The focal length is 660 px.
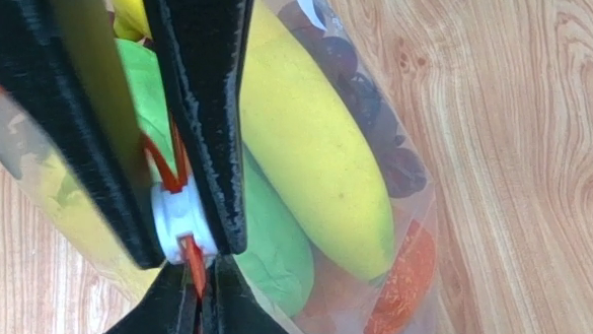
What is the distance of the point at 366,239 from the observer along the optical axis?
0.227 meters

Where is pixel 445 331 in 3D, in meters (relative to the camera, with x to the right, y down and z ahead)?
(0.074, 0.083, 0.342)

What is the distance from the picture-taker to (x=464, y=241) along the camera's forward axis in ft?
1.197

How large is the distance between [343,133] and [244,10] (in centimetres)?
13.9

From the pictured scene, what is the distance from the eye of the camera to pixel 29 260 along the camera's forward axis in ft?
1.155

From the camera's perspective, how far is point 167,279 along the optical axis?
0.395 ft

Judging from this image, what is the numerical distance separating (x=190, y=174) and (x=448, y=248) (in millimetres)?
269

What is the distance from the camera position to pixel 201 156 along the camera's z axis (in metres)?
0.101

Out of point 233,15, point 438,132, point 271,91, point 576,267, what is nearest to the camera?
point 233,15

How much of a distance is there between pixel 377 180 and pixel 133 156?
0.133 m

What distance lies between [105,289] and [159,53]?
285mm

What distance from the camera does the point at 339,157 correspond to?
0.220 meters

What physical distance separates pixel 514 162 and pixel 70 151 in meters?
0.330

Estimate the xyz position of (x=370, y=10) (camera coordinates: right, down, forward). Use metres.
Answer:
(0.046, -0.100, 0.435)

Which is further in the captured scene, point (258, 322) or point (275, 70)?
point (275, 70)

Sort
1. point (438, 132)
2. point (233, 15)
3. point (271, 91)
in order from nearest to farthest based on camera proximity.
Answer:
point (233, 15)
point (271, 91)
point (438, 132)

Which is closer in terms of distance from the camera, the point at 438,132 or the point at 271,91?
the point at 271,91

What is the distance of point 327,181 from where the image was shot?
0.719 ft

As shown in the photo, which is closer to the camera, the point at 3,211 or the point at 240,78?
the point at 240,78

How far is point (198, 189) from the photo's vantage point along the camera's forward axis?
0.108 meters

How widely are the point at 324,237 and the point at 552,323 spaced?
178mm

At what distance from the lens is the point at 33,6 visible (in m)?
0.077

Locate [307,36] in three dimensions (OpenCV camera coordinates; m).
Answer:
(0.003, -0.045, 0.232)
